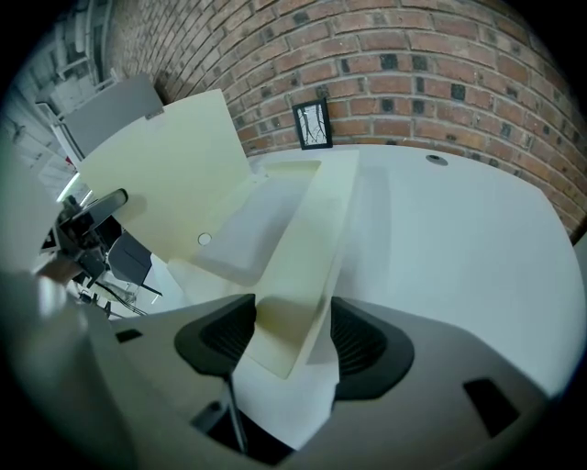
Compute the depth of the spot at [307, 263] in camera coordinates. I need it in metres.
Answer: 0.104
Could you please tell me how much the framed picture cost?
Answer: I'm sorry, but the photo can't show what it cost.
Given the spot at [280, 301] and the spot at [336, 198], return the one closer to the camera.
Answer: spot at [280, 301]
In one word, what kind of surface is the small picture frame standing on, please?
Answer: Table
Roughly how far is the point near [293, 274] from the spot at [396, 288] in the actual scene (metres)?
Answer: 0.121
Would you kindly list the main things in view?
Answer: Cream open box-like object, black gripper fingers, framed picture, white table, brick wall, another robot arm
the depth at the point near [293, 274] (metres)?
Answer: 0.102
